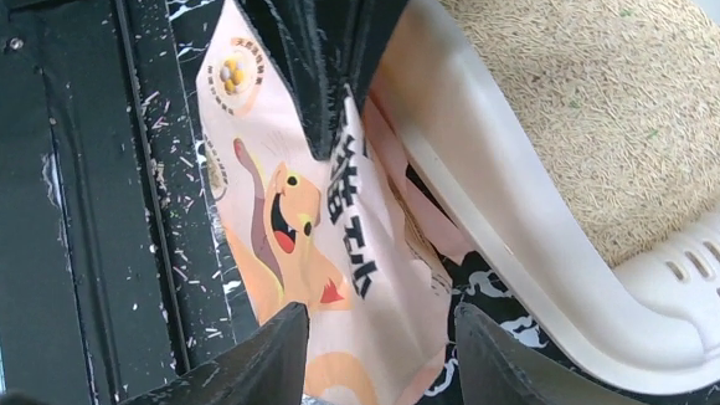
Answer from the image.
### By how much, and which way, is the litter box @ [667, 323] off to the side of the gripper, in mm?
Maybe 138 mm right.

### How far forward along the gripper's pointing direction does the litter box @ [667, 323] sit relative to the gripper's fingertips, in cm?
Roughly 4.5 cm ahead of the tips.

